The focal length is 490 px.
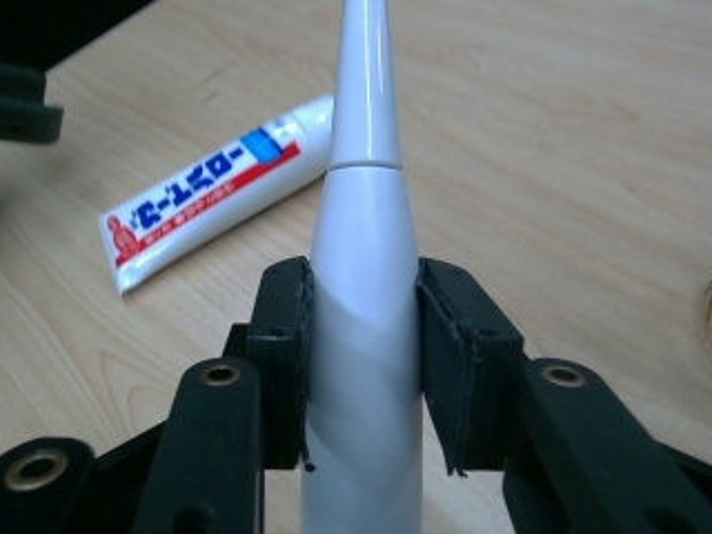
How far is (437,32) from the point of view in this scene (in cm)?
35.1

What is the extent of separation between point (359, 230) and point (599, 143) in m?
0.23

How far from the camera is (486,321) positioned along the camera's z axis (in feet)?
0.26

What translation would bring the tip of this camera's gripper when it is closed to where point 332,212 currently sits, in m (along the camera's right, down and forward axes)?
(-0.005, -0.018, -0.012)

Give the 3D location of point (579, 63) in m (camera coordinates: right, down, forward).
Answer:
(0.139, -0.127, 0.311)

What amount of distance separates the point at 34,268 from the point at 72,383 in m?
0.09

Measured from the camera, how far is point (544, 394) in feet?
0.22

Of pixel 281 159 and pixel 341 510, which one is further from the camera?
pixel 281 159

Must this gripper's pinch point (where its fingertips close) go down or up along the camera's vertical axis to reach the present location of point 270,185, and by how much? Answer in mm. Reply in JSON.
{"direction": "up", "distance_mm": 50}

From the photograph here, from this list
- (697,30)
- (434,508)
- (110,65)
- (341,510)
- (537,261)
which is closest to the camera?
(341,510)

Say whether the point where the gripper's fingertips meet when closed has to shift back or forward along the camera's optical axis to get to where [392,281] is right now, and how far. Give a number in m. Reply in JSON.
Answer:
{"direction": "back", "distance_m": 0.017}

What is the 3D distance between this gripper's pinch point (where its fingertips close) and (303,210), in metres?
0.17

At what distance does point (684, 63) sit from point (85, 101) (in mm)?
412

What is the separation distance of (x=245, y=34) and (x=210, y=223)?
215 millimetres

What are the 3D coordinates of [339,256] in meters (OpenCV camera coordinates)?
(-0.003, -0.002, 0.096)

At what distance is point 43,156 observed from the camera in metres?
0.33

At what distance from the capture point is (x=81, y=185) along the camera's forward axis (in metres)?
0.31

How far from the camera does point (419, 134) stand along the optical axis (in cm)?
29.4

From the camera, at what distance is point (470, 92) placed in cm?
30.9

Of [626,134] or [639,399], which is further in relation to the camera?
[626,134]

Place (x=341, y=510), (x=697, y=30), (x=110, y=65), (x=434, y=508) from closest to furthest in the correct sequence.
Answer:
(x=341, y=510) < (x=434, y=508) < (x=697, y=30) < (x=110, y=65)

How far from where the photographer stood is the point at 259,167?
0.820 feet

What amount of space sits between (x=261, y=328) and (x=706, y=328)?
20.1cm

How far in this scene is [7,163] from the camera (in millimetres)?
333

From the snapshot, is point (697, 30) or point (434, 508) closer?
point (434, 508)

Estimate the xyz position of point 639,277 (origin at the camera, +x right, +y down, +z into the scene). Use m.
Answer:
(0.126, 0.004, 0.224)

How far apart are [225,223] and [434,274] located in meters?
0.18
